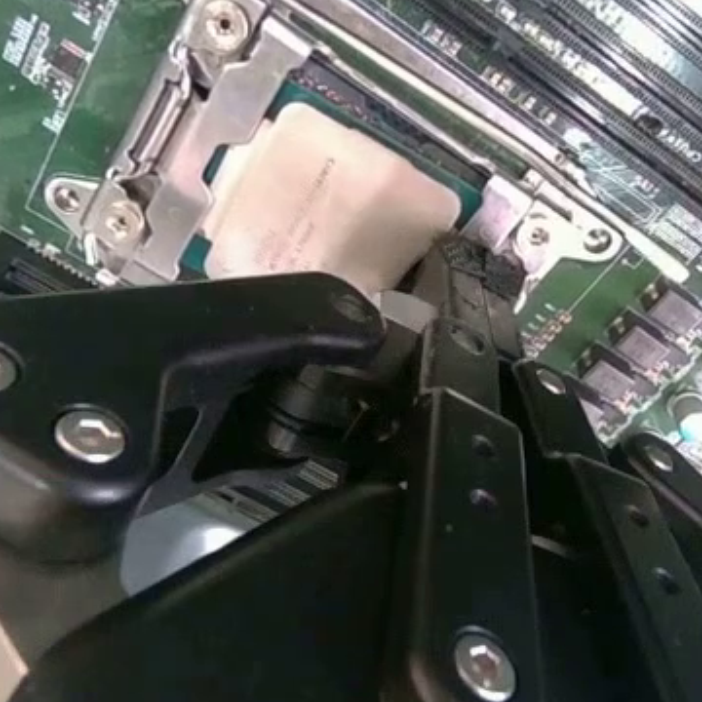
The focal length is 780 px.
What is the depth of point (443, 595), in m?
0.067
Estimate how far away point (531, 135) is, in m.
0.146
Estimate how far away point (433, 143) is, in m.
0.145
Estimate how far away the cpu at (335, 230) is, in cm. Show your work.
Actual span ≈ 4.0 cm
Endpoints: (221, 171), (407, 268)
Span in the image = √((407 - 221)² + (268 - 171)²) = 210 px
Depth = focal length × actual span / span in the image = 780 × 4.0 / 210 = 14.9 cm
